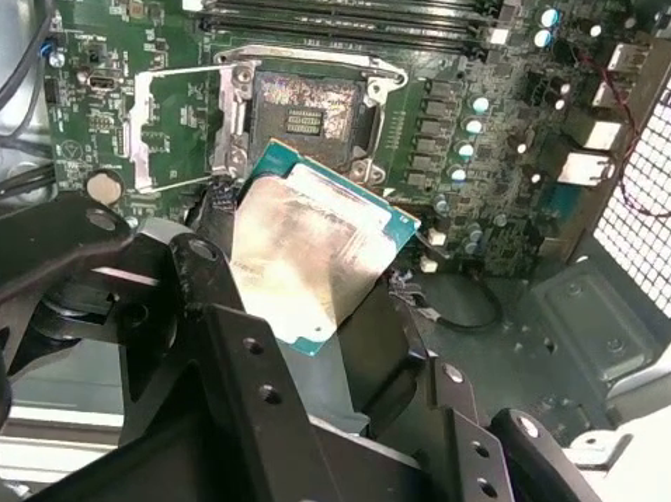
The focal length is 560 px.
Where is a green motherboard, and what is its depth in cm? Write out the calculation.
Pixel: (430, 77)
Edge pixels: (51, 115), (615, 115)
Apparent size = 615 - 51 = 564 px
Physical size ≈ 30.0 cm
Distance from the camera = focal length * physical size / apparent size = 560 * 30.0 / 564 = 29.8 cm
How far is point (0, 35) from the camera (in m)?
0.298
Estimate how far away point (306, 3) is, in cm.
27.2
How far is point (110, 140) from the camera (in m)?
0.318
